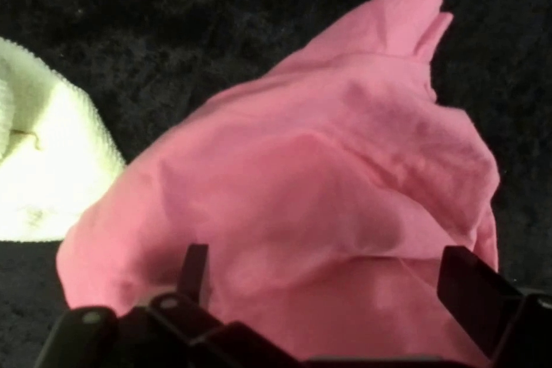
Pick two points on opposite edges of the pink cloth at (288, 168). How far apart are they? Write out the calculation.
True span ≈ 14.8 cm
Endpoints: (134, 161), (499, 178)
Span in the image = √((499 - 134)² + (178 - 161)²) = 365 px
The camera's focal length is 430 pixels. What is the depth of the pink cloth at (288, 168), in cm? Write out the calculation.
Depth = focal length · true span / span in the image = 430 · 14.8 / 365 = 17.4 cm
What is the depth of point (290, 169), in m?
0.168
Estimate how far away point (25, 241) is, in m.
0.213
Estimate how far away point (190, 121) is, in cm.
15.2
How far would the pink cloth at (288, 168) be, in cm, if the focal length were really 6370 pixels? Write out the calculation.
Depth = focal length · true span / span in the image = 6370 · 14.8 / 365 = 258.3 cm
